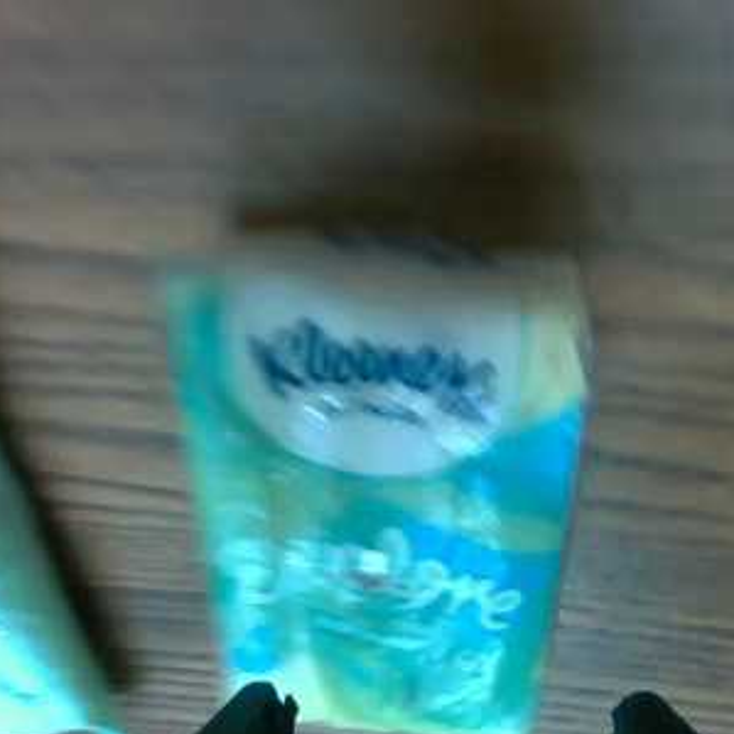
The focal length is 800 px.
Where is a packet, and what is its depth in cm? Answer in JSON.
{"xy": [379, 357], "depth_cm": 9.3}
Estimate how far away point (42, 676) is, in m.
0.139
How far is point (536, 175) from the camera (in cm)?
11.2
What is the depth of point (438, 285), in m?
0.093
